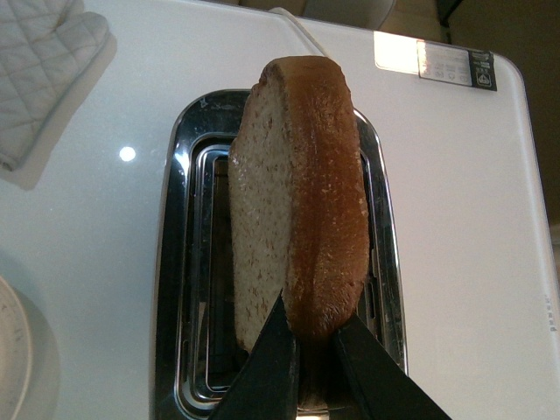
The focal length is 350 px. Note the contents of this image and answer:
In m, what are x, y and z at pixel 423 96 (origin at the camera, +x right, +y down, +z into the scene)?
(0.218, -0.179, 0.528)

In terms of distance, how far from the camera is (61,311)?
1.165 feet

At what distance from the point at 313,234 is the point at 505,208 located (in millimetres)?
522

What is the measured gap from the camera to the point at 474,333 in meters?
0.429

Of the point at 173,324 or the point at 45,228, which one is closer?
the point at 173,324

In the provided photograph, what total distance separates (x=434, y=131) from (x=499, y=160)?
10.9cm

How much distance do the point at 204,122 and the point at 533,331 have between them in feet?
1.577

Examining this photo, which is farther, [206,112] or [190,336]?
[206,112]

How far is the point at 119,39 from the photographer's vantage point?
46.8 centimetres

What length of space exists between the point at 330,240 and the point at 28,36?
0.505m

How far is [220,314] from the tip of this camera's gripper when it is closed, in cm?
11.7

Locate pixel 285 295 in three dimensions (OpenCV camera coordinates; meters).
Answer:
(0.001, 0.018, 0.079)

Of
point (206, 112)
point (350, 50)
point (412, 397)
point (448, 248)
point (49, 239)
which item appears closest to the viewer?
point (412, 397)

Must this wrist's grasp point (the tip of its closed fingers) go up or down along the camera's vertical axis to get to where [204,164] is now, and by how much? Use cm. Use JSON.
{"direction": "up", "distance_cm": 5.5}

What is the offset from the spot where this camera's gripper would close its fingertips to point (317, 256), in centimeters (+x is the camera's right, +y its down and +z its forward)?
(0.0, -1.3, -2.4)

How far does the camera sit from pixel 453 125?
523 mm

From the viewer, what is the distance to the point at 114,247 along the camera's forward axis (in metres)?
0.385

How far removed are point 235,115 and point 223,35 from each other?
32.4 cm

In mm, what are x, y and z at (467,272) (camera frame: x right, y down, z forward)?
(245, 77, 452)

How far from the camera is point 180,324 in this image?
195mm

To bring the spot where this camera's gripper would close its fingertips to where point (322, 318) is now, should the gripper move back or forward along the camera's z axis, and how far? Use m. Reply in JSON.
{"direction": "back", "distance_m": 0.025}

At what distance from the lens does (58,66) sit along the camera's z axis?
0.404 meters

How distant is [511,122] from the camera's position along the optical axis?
1.793 feet

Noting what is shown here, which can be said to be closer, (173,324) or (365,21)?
(173,324)

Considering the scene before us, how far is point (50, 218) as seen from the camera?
38.2 cm

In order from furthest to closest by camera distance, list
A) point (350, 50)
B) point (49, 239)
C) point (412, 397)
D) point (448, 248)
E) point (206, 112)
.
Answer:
point (350, 50)
point (448, 248)
point (49, 239)
point (206, 112)
point (412, 397)

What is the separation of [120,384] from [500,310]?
456mm
